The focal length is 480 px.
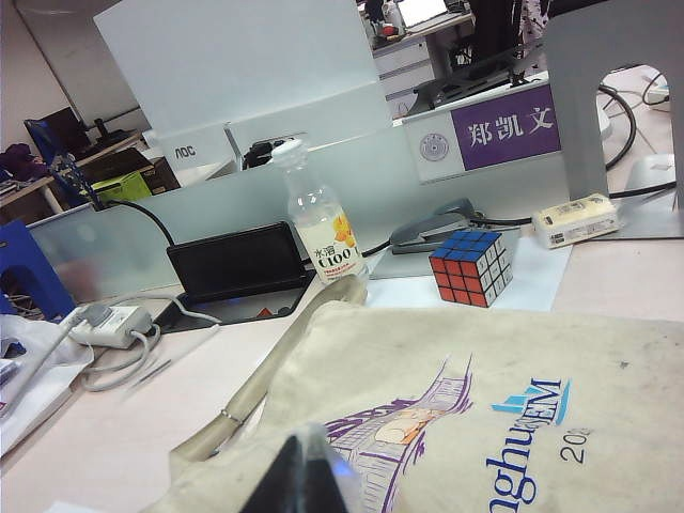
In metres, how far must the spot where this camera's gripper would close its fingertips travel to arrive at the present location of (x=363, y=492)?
0.24

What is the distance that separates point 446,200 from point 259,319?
300mm

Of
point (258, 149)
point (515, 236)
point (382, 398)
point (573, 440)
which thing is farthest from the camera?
point (258, 149)

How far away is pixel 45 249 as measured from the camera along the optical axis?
916 mm

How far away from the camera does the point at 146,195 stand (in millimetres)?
1112

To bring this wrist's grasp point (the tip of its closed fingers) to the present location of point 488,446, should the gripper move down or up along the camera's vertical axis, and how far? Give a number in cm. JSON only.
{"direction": "down", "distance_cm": 8.1}

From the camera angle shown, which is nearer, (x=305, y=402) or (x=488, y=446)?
(x=488, y=446)

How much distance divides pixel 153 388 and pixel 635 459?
1.710 ft

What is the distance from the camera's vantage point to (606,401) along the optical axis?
33.2 centimetres

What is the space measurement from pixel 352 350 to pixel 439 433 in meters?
0.14

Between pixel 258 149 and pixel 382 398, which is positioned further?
pixel 258 149

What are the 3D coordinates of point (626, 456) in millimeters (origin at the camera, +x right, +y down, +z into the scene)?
(152, 111, 267)

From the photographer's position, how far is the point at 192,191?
2.483 ft

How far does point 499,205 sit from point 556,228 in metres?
0.11

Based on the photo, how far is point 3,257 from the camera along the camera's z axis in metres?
0.84

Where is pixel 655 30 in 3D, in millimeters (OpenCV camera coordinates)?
(292, -213, 461)

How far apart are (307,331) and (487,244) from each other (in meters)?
0.21

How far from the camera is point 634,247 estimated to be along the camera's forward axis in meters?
0.51

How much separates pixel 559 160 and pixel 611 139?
0.21 meters

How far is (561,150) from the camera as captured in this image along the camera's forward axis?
574 mm

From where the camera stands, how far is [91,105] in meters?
4.71

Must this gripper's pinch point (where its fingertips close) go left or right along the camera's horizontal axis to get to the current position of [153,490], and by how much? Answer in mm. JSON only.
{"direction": "left", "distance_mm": 169}

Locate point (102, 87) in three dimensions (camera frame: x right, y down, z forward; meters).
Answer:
(-2.395, -1.633, 4.755)

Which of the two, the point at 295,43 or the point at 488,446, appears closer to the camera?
the point at 488,446

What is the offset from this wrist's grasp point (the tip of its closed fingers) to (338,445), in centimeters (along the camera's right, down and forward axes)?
(0.2, 9.8, 25.1)

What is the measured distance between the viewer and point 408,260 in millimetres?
650

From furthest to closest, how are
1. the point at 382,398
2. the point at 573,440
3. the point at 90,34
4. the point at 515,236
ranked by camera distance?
the point at 90,34
the point at 515,236
the point at 382,398
the point at 573,440
